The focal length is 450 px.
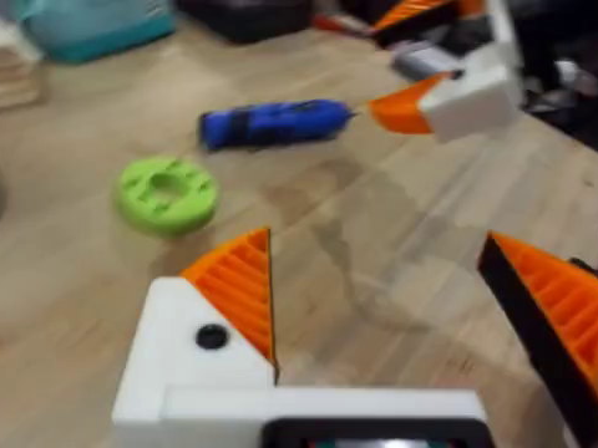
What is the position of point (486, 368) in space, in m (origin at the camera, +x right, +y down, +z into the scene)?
(0.164, 0.127, 0.407)

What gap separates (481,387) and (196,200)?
0.294 meters

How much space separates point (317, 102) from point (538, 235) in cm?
32.3

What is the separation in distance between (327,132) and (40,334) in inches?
15.62

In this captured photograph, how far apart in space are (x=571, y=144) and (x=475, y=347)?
0.586 metres

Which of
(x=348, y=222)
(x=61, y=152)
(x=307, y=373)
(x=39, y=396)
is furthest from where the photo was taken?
(x=348, y=222)

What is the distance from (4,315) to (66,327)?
0.135ft

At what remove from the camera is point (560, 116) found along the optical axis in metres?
1.530

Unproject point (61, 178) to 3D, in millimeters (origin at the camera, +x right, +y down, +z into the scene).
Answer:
(-215, -41, 399)

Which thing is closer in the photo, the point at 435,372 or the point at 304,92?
the point at 435,372

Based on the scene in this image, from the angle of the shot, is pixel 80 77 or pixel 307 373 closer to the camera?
pixel 307 373

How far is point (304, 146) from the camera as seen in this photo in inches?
22.24

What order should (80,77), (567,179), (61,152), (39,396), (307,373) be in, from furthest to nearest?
(567,179)
(80,77)
(61,152)
(307,373)
(39,396)

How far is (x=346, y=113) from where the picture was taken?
0.579 meters

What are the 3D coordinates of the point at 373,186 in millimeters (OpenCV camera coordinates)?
(88, -45, 548)

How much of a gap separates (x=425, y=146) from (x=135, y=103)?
1.312 feet

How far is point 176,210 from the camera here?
0.388m

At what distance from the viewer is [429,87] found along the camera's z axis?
312mm

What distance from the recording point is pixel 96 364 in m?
0.294

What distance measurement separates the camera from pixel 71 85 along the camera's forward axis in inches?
19.93

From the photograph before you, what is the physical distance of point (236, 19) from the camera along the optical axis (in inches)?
27.01

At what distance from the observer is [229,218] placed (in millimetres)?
432
